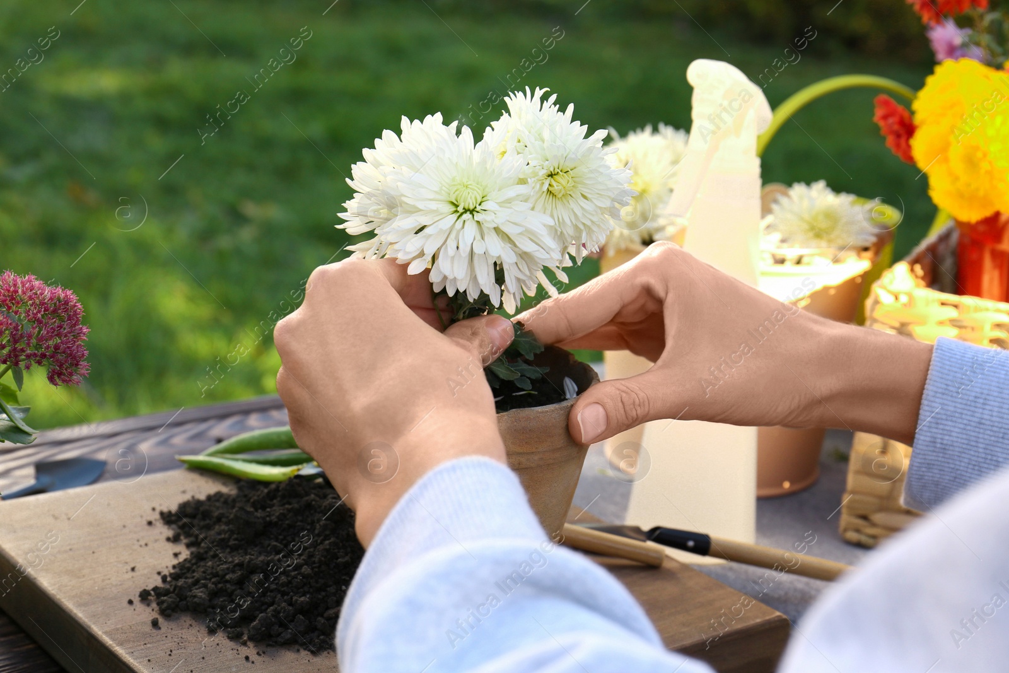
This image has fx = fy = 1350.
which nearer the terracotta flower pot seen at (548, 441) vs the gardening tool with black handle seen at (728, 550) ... the terracotta flower pot
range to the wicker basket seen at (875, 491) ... 35.4 in
